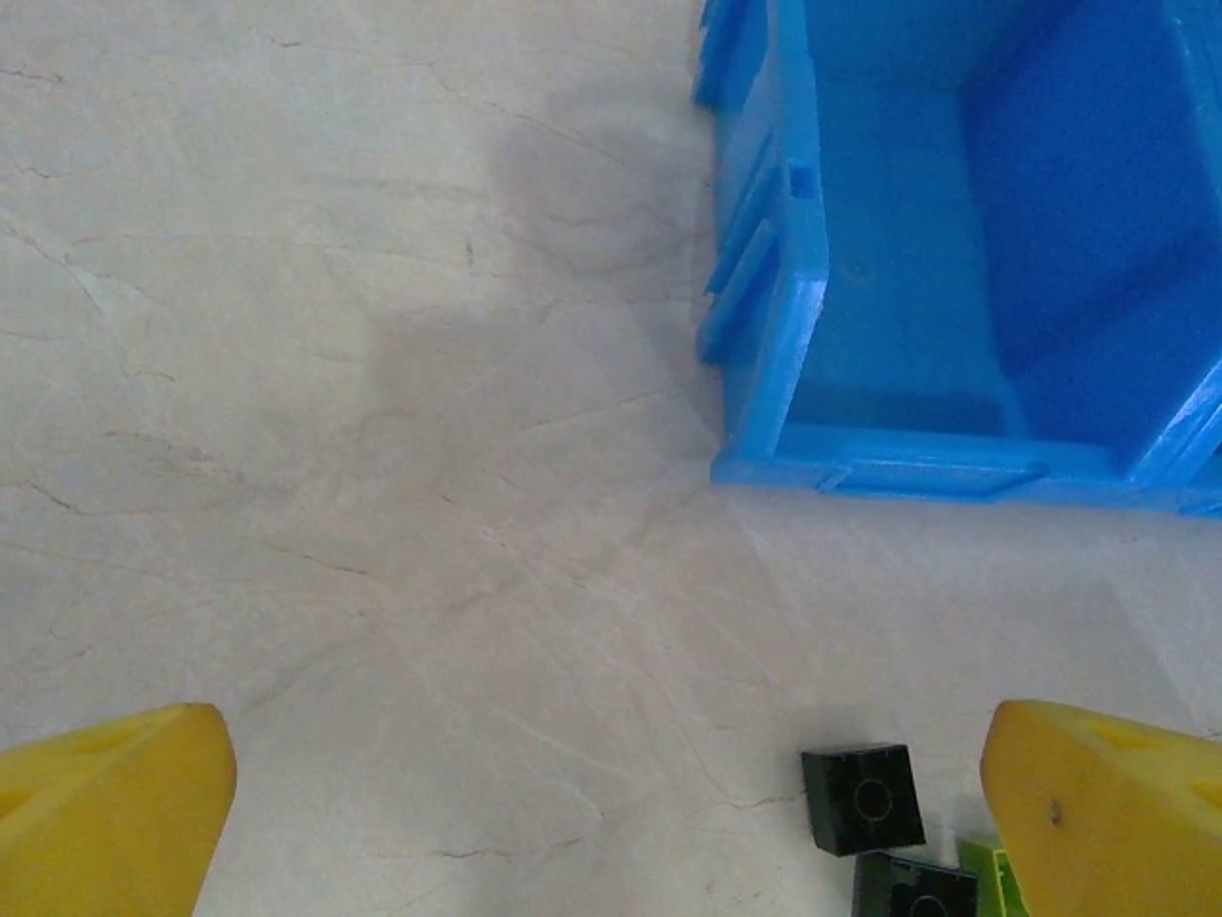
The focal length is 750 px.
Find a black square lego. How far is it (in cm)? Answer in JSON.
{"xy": [863, 807], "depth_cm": 25.0}
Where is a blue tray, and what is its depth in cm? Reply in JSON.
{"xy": [965, 287], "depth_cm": 34.3}
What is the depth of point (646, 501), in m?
0.296
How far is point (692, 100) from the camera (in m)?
0.361
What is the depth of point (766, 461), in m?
0.250
